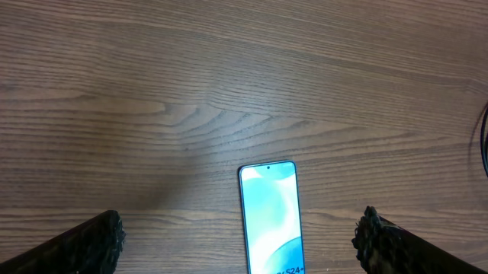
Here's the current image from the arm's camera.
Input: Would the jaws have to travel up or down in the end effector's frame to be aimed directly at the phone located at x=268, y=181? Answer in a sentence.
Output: In the gripper frame, pointing straight at the phone located at x=268, y=181 requires the gripper to move down.
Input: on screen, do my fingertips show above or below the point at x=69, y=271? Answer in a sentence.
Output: In the 2D image, the fingertips are above the point at x=69, y=271.
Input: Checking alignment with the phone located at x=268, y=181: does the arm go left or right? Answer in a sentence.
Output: To center on the phone located at x=268, y=181, the arm must translate right.
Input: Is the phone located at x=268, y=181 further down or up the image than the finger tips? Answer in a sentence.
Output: The phone located at x=268, y=181 is further up in the image.
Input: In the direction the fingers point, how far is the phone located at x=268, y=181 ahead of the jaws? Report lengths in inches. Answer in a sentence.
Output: In the pointing direction, the distance still to close between the jaws and the phone located at x=268, y=181 is 7.2 in.
